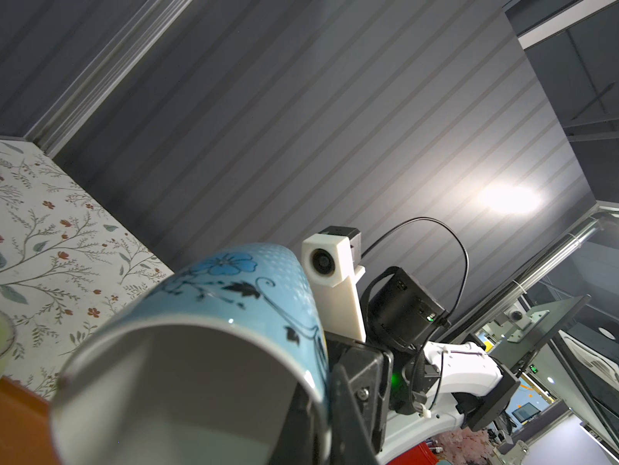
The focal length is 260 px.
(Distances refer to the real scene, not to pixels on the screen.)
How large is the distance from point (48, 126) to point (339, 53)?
0.623 metres

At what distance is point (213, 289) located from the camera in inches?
2.88

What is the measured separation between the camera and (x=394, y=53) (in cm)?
56.6

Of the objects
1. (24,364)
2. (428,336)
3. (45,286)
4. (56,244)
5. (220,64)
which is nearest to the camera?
(428,336)

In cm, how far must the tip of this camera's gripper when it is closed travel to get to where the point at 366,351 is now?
8.9

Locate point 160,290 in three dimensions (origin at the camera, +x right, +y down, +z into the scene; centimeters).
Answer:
(-4.1, 1.5, 7.4)

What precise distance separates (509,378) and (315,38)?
0.685 metres

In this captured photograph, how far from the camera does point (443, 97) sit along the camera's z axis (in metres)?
0.590

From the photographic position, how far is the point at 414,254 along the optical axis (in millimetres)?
677

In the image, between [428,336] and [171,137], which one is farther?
[171,137]

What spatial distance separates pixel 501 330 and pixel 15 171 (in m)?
1.200

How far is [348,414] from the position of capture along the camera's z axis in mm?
70

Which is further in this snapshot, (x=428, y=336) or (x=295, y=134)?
(x=295, y=134)

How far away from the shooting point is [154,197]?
2.027ft

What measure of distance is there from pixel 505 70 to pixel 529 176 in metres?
0.250

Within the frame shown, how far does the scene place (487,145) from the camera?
618mm

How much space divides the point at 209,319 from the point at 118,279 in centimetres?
52.7

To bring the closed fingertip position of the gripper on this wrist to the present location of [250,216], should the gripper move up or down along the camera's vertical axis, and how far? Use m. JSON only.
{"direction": "up", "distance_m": 0.087}

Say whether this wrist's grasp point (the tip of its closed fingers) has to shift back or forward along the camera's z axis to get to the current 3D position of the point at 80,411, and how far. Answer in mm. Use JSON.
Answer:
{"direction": "back", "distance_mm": 18}

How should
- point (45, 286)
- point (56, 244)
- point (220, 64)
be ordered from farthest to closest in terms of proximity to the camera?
1. point (220, 64)
2. point (56, 244)
3. point (45, 286)

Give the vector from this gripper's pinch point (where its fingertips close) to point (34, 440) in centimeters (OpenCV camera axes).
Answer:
(-27.7, 14.3, 17.5)

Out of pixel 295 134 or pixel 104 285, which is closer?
pixel 104 285

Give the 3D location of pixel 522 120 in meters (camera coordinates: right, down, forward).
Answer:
(0.519, -0.254, 0.608)

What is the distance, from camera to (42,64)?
0.466 metres

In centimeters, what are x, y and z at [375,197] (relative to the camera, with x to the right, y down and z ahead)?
(16.5, -8.2, 63.7)

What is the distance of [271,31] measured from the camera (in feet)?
1.809

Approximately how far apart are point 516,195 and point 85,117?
3.365 ft
